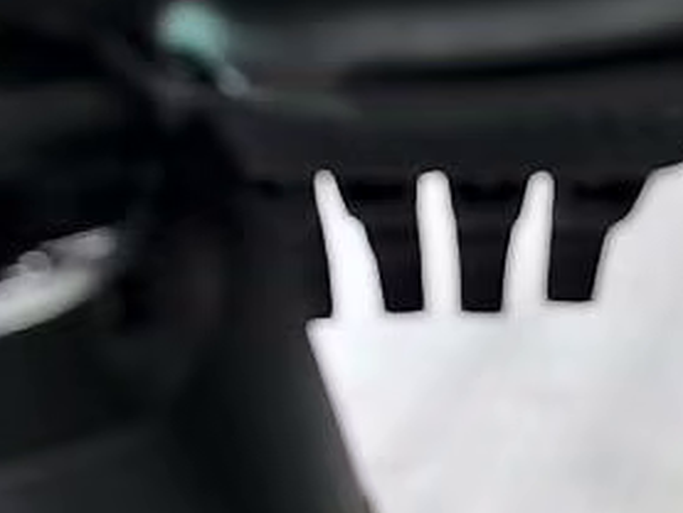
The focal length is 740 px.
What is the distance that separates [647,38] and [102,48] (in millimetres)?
40

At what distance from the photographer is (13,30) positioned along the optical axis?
0.058 metres

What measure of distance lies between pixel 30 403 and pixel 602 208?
0.412 ft

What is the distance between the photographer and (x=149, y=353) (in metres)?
0.054

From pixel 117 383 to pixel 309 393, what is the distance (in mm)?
16

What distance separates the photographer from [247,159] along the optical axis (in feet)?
0.233

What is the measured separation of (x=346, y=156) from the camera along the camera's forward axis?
74 millimetres

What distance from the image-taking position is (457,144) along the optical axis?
0.072 m

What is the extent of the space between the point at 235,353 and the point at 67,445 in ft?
0.040

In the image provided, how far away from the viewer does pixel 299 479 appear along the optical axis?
0.198ft

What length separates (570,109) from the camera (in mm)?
64

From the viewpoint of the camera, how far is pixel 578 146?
72mm

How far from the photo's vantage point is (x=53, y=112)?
60 mm

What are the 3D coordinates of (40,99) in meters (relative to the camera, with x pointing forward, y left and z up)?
(0.059, 0.021, 0.011)

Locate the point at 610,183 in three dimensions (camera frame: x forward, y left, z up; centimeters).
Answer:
(14.6, -5.4, 1.5)

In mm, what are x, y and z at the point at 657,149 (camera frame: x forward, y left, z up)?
(73, -32, 11)
